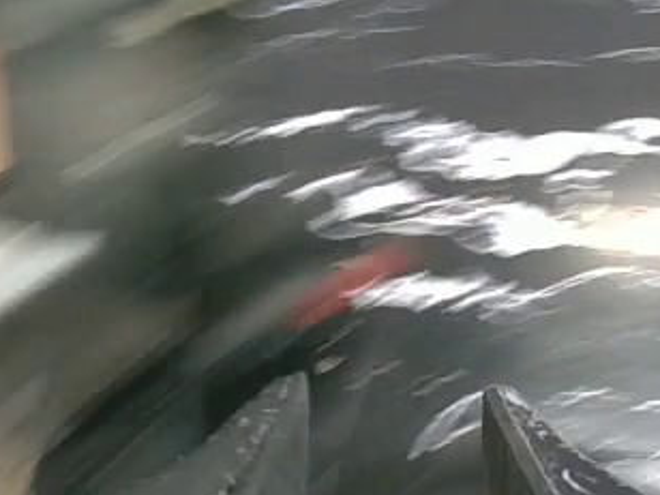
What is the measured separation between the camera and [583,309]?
1.210 ft

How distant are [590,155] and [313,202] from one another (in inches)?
5.49

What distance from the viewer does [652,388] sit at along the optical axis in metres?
0.346

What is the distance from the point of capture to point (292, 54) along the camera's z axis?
47.4 cm

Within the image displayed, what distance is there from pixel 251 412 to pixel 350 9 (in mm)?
386

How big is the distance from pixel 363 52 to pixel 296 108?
0.048 metres

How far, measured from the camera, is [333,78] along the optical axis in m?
0.460

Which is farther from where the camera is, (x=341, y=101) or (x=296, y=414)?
(x=341, y=101)

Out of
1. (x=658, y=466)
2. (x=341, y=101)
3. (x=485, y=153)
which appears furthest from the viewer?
(x=341, y=101)

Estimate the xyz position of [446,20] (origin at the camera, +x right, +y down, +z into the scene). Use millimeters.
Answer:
(64, -123, 458)

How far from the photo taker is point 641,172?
0.390 m

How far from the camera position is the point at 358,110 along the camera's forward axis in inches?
17.60

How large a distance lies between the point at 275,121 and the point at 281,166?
29 mm

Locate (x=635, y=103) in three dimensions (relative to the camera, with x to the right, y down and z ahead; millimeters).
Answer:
(152, -71, 407)

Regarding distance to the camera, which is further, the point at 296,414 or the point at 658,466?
the point at 658,466

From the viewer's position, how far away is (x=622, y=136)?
0.401 m

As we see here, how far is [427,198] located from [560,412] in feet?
0.410

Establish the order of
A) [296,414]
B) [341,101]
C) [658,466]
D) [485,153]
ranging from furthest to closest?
[341,101] → [485,153] → [658,466] → [296,414]

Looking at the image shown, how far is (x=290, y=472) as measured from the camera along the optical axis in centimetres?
12.5

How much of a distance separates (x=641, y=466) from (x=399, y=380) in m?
0.112

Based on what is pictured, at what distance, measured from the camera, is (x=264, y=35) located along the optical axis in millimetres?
485

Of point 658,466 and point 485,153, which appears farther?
point 485,153

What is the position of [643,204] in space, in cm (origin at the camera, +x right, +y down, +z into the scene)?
(14.8, -2.0, 38.3)
